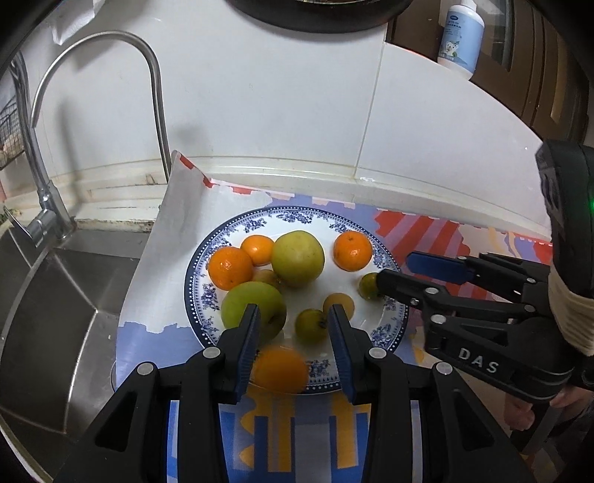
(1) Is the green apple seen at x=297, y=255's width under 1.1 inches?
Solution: No.
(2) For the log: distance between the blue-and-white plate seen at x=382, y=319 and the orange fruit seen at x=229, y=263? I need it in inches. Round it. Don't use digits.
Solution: Six inches.
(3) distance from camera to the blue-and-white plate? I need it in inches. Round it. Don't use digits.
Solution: Eight inches.
